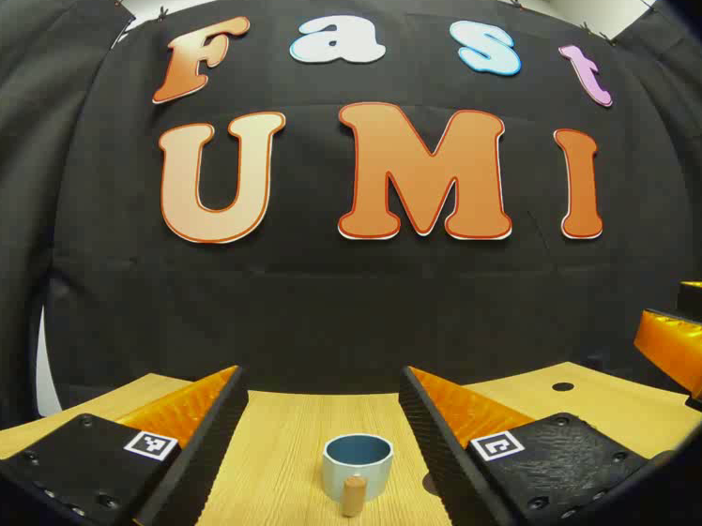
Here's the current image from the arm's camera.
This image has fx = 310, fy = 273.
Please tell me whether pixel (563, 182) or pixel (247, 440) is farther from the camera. Pixel (563, 182).
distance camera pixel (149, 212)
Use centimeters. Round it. 60 centimeters.
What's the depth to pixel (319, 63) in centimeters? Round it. 58 centimeters.
